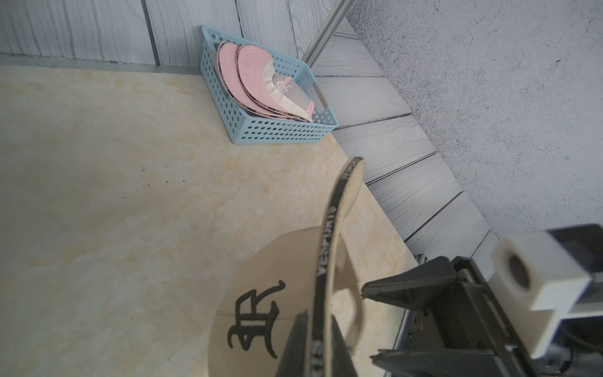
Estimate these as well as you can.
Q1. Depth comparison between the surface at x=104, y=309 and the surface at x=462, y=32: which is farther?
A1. the surface at x=462, y=32

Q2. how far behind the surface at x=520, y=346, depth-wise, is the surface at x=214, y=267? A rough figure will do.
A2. approx. 17 centimetres

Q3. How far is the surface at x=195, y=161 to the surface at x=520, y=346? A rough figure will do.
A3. approx. 43 centimetres

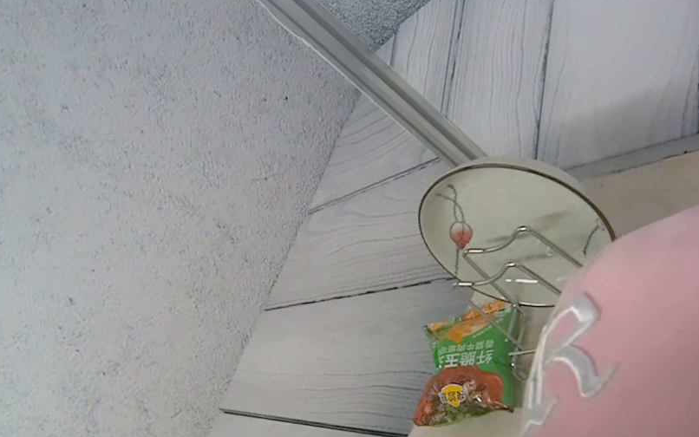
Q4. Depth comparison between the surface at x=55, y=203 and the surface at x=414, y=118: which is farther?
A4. the surface at x=414, y=118

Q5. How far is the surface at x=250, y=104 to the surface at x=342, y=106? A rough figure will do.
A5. approx. 12 centimetres

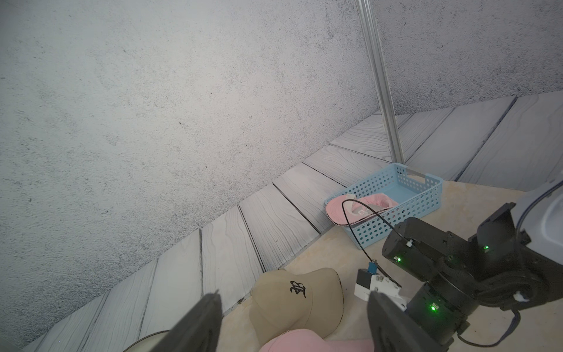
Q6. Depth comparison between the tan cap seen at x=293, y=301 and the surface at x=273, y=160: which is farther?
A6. the surface at x=273, y=160

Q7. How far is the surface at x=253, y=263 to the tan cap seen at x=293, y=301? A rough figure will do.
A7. approx. 21 centimetres

